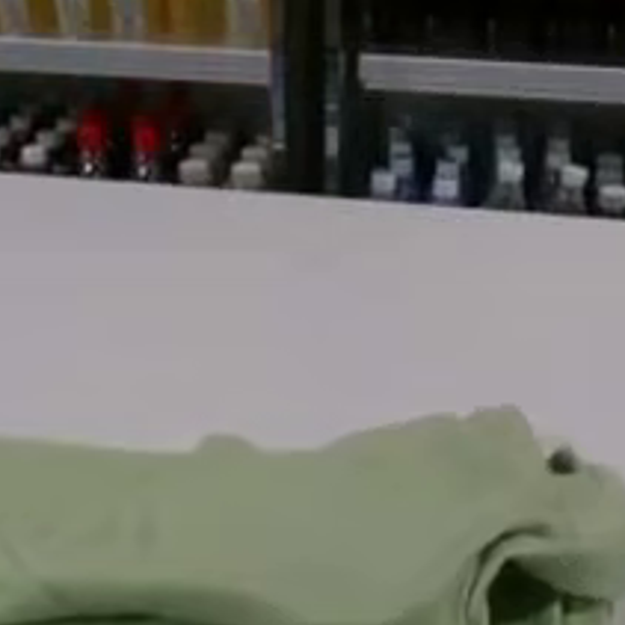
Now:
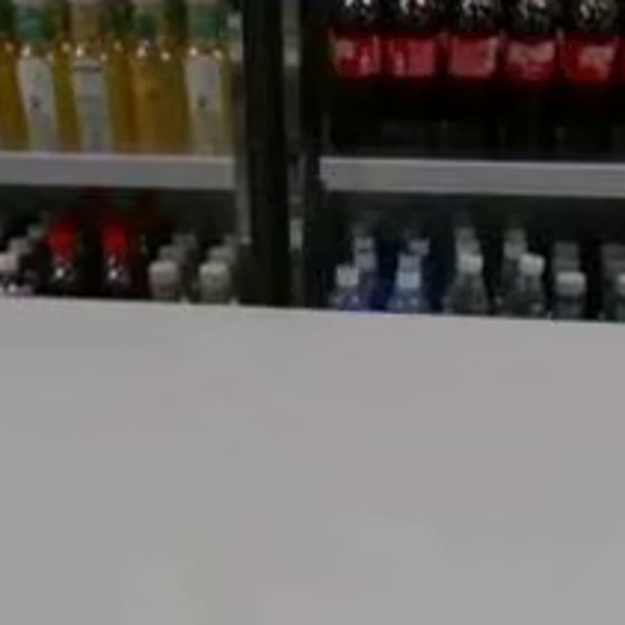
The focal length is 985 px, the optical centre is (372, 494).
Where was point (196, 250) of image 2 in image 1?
[229, 150]
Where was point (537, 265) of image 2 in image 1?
[580, 176]
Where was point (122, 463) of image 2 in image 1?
[153, 348]
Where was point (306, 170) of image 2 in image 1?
[345, 68]
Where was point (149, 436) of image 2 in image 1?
[181, 322]
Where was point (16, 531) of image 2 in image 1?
[43, 412]
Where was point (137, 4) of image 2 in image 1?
out of view
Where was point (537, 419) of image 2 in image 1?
[585, 320]
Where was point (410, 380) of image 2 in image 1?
[452, 276]
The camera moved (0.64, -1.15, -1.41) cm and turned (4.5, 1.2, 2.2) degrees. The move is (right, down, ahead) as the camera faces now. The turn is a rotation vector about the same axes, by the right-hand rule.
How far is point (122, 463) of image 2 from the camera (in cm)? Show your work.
Same point in image 1: (153, 348)
Lens distortion: small
Corrected for the turn = (153, 348) rotated by (-4.5, -1.2, -2.2) degrees = (129, 435)
Disparity in y = 435 − 463 = -28 px
Pixels from centre = 435 − 494 = -59 px
Depth = (focal length × move down − pixels from centre × move ahead) / disparity = (985 × (-1.15) − (-59) × (-1.41)) / (-28) = (-1132.75 − 83.19) / (-28) = -1215.94 / (-28) = 43.4 cm
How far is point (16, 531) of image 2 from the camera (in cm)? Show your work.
Same point in image 1: (43, 412)
Lens distortion: small
Corrected for the turn = (43, 412) rotated by (-4.5, -1.2, -2.2) degrees = (19, 502)
Disparity in y = 502 − 531 = -29 px
Pixels from centre = 502 − 494 = 8 px
Depth = (focal length × move down − pixels from centre × move ahead) / disparity = (985 × (-1.15) − 8 × (-1.41)) / (-29) = (-1132.75 − (-11.28)) / (-29) = -1121.47 / (-29) = 38.7 cm
